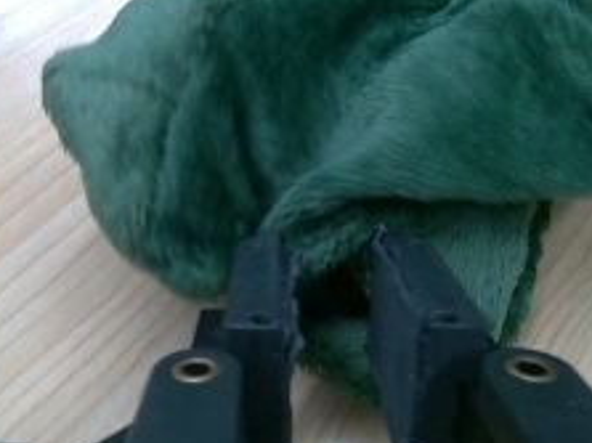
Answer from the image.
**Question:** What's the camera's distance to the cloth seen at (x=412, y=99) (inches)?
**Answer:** 3.9 inches

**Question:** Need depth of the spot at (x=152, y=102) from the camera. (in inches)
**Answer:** 4.2 inches

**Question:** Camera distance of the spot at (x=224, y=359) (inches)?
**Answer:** 2.7 inches

